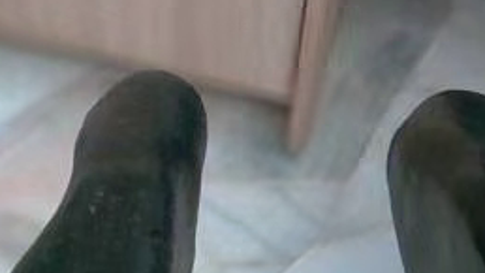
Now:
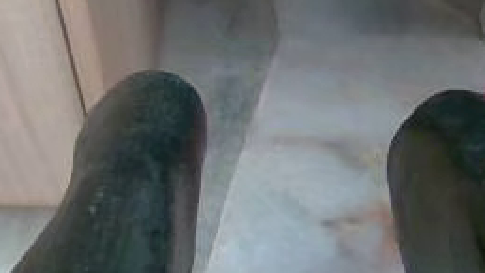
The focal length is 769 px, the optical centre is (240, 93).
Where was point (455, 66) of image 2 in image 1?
out of view
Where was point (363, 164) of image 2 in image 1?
out of view
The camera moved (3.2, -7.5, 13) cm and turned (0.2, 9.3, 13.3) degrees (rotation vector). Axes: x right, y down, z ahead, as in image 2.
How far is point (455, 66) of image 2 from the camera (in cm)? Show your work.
In image 1: out of view, so can't triangulate
Estimated depth ≈ 81.0 cm
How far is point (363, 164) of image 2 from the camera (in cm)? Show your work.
In image 1: out of view, so can't triangulate
Estimated depth ≈ 73.2 cm
